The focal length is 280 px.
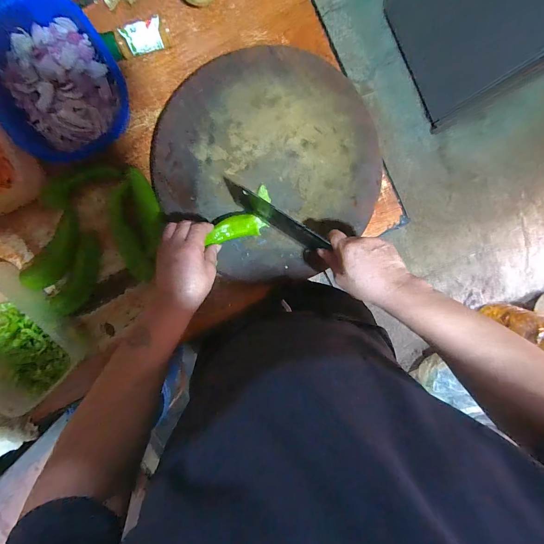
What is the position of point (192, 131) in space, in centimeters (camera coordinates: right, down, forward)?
(-12.3, -21.6, 43.8)

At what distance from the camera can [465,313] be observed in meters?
0.320

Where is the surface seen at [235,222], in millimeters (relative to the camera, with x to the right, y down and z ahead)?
(-56, -76, 431)

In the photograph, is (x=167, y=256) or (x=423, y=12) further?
(x=423, y=12)

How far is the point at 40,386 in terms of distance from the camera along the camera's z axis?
46.1cm

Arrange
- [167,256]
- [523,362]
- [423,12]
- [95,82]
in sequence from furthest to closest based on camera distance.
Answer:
1. [423,12]
2. [95,82]
3. [167,256]
4. [523,362]

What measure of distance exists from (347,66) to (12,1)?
3.893 feet

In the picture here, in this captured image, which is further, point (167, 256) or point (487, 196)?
point (487, 196)

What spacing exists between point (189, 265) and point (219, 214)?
0.122 metres

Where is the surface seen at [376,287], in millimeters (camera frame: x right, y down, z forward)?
(133, 20, 359)

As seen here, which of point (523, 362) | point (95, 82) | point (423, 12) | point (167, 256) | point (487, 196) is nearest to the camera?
point (523, 362)

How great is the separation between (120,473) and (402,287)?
1.234 feet

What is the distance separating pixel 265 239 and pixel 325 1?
1.250m

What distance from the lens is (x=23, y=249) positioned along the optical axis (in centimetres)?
47.4

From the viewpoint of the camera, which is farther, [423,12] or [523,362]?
[423,12]

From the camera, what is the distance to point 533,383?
273mm

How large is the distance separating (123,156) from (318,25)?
38.9cm

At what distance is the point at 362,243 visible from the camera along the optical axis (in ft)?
1.215

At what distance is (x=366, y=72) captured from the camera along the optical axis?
3.996 ft

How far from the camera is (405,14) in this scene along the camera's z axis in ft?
3.943

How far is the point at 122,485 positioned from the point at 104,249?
350 millimetres

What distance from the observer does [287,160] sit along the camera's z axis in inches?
17.86

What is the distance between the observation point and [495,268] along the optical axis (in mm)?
1455
